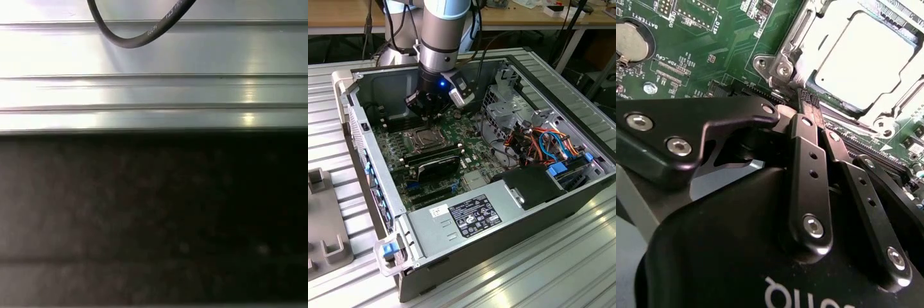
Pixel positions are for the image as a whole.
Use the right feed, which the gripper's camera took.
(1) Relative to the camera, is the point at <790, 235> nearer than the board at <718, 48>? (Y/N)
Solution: Y
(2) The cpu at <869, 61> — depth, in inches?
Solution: That's 5.2 in.
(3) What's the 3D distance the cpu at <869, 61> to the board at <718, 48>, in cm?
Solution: Best guess: 8.2 cm.
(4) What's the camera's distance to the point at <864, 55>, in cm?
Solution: 13.0 cm.
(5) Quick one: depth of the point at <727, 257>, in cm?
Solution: Depth: 6.1 cm.
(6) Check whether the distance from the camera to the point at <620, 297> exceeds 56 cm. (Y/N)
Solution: N
